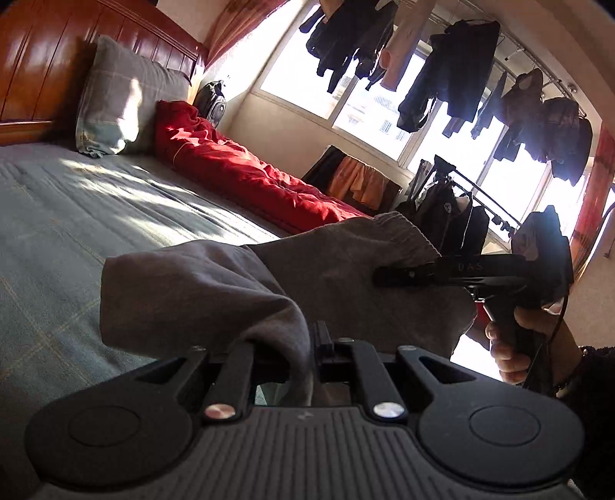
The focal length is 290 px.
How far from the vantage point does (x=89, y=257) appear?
301mm

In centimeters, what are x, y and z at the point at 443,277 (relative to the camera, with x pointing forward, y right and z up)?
(22.2, 11.6, -1.4)

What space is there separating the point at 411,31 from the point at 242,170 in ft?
4.685

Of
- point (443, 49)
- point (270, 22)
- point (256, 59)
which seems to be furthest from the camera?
point (256, 59)

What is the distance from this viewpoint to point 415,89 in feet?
5.457

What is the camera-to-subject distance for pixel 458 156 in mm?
2349

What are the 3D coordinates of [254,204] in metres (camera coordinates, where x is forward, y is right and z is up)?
(0.887, -0.160, 0.177)

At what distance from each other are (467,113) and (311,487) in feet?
6.425

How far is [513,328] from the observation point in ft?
0.708

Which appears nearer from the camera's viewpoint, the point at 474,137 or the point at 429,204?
the point at 429,204

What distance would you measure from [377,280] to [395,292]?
0.067 feet

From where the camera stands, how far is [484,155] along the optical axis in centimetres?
230.7

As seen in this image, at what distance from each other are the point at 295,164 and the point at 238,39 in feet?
4.243

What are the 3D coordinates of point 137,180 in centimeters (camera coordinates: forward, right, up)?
(65.0, -44.4, 21.1)

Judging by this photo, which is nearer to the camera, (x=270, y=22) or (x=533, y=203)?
(x=270, y=22)

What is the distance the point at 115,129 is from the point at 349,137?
207.6 centimetres

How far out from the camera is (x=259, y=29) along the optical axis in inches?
64.61

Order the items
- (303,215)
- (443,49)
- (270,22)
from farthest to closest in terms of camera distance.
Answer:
(270,22)
(443,49)
(303,215)

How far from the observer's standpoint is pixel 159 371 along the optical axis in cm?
7.7

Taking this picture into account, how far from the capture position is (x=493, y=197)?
7.972 feet

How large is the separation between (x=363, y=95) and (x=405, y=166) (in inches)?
30.28

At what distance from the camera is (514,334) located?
0.214 m
